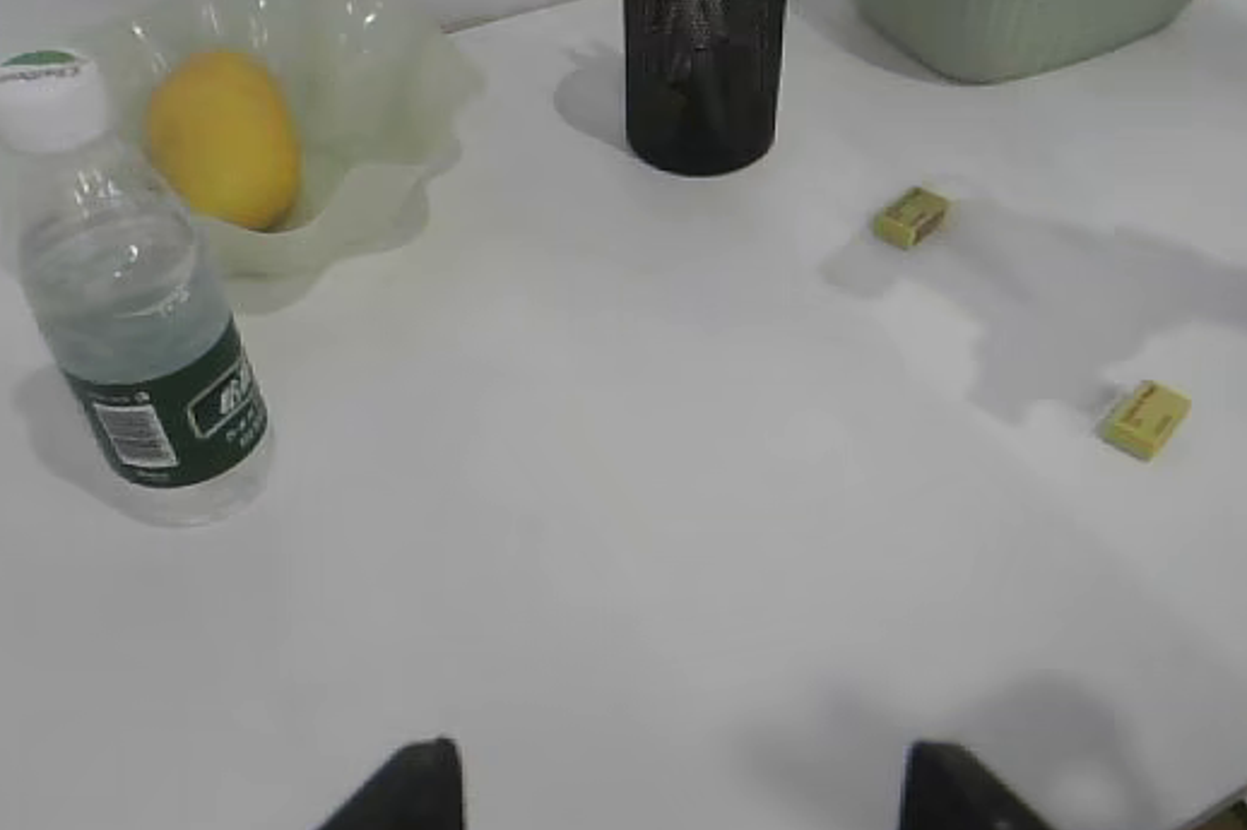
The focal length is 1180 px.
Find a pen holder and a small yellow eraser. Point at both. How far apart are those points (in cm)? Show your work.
Pen holder: pixel (704, 34), depth ~ 54.1 cm
Small yellow eraser: pixel (1151, 410), depth ~ 47.7 cm
Difference in the image plane ~ 24.9 cm
Depth difference = 54.1 - 47.7 = 6.4 cm
Total distance = sqrt(difference in the image plane**2 + depth difference**2) = sqrt(24.9**2 + 6.4**2) = 25.7 cm
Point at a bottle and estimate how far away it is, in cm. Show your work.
Pixel: (119, 282)
Edge pixels: (23, 56), (220, 516)
Span in pixels = sqrt((220 - 23)**2 + (516 - 56)**2) = 500 px
Real span ~ 17.1 cm
Distance from the camera = focal length * real span / span in pixels = 1180 * 17.1 / 500 = 40.4 cm
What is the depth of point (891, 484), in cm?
46.6
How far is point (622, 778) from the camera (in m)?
0.386
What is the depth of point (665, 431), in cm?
48.4
